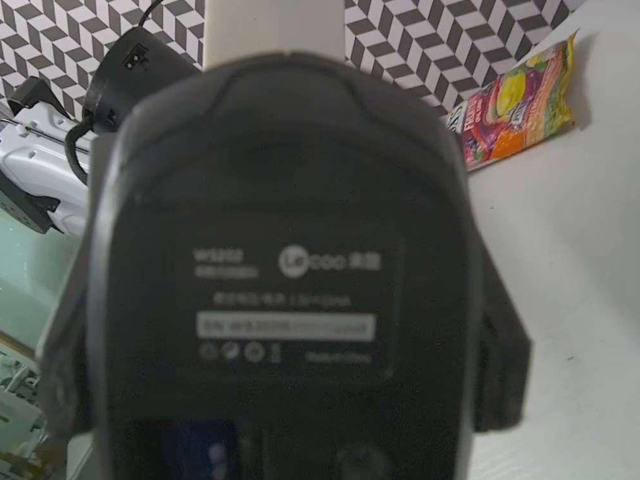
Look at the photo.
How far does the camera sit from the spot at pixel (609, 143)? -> I'd say 37.2 cm.
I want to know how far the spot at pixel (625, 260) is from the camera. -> Looks like 31.1 cm.
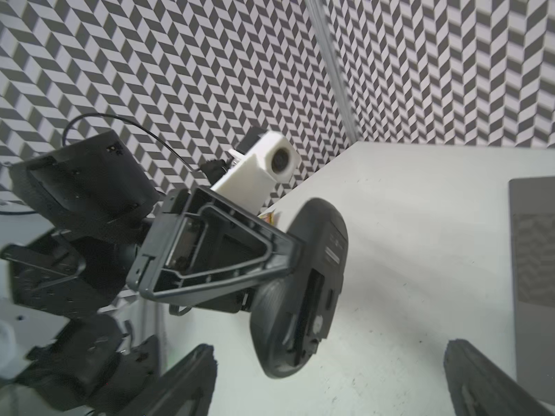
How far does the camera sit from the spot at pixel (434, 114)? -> I'd say 50.1 cm.
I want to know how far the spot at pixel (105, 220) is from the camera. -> Looks like 18.0 cm.
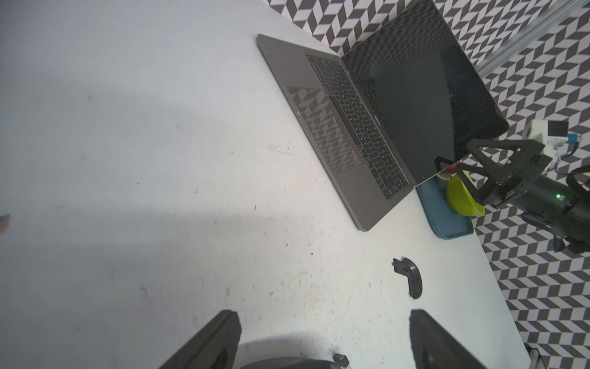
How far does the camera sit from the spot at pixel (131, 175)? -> I'd say 15.7 cm.
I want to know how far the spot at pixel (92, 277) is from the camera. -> Looks like 12.5 cm.
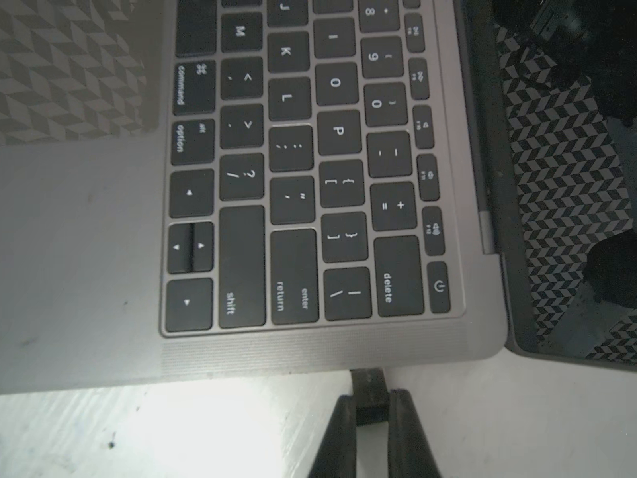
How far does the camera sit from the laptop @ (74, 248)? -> I'd say 10.1 cm.
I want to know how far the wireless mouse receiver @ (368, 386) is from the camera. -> Looks like 9.4 cm.
